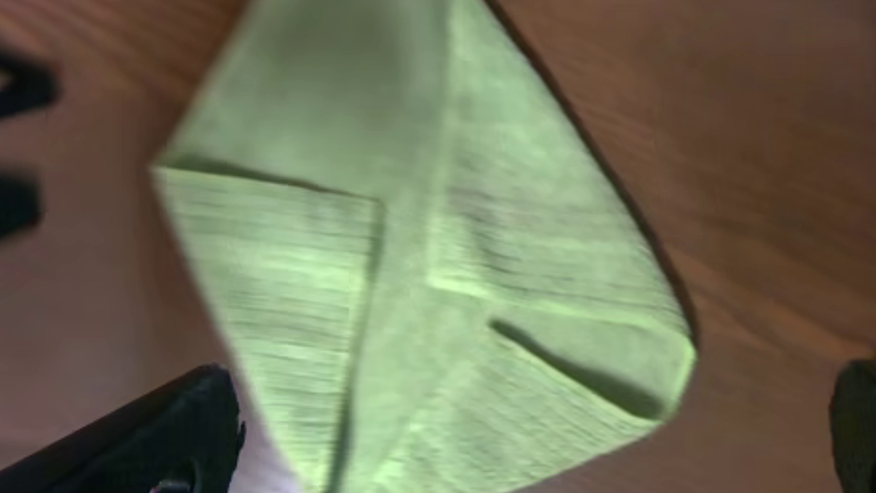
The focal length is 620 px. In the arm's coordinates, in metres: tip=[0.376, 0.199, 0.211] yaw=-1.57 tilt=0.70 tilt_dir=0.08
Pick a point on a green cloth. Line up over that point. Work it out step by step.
Green cloth: at (423, 266)
Where the gripper would land: (555, 376)
Gap right in the image: about -0.069 m
Gap up in the image: about 0.054 m
Image right, in the arm's axes = (cos(yaw), sin(yaw)) = (cos(-1.57), sin(-1.57)) = (0.001, -1.000)
Image up, in the arm's axes = (-sin(yaw), cos(yaw)) = (1.000, 0.001)
Move = gap right * image right + gap up * image up = -0.069 * (0.001, -1.000) + 0.054 * (1.000, 0.001) = (0.054, 0.069) m
Goal = tip + move = (0.376, 0.199) + (0.054, 0.069) = (0.430, 0.268) m
Distance to move = sqrt(0.054^2 + 0.069^2) = 0.088 m
Lined up already (within 0.02 m)? 0.088 >= 0.02, so no
